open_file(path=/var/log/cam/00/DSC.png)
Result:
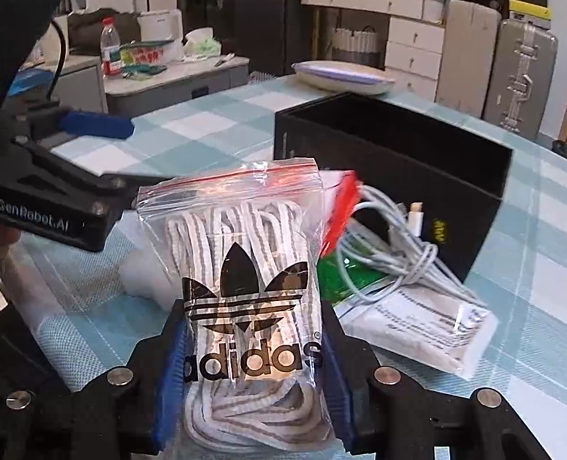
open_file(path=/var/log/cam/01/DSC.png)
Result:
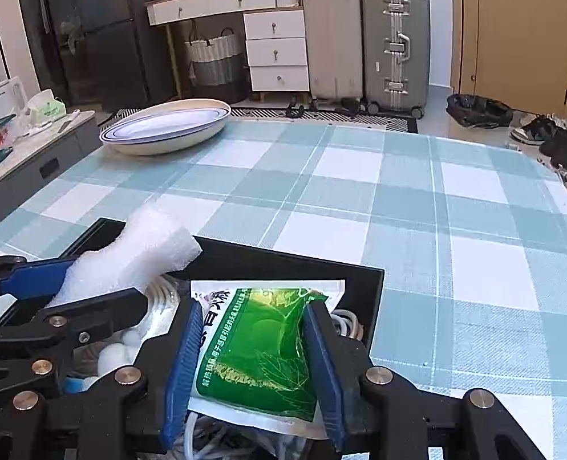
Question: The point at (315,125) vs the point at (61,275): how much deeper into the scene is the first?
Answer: The point at (315,125) sits deeper in the scene than the point at (61,275), by 355 mm.

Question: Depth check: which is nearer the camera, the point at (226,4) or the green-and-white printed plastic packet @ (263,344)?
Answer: Between the green-and-white printed plastic packet @ (263,344) and the point at (226,4), the nearer to the camera turns out to be the green-and-white printed plastic packet @ (263,344).

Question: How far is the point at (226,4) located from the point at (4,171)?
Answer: From the point at (226,4) to the point at (4,171) it is 1506 mm.

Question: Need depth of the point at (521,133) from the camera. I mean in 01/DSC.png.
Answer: From the look of it, the point at (521,133) is 1452 mm from the camera.

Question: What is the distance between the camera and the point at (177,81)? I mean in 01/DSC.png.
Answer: From the lens, the point at (177,81) is about 2237 mm away.

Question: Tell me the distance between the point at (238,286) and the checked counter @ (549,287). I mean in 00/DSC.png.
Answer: In the real scene, the point at (238,286) and the checked counter @ (549,287) are separated by 267 mm, point to point.

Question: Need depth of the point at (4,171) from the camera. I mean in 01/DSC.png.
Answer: Looking through the camera, the point at (4,171) is about 733 mm away.

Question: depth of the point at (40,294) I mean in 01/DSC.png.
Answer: The camera's distance to the point at (40,294) comes out to 149 mm.

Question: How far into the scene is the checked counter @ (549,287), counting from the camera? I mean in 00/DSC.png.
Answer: The checked counter @ (549,287) is at a depth of 228 mm.

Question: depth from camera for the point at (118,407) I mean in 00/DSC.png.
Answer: The depth of the point at (118,407) is 65 mm.

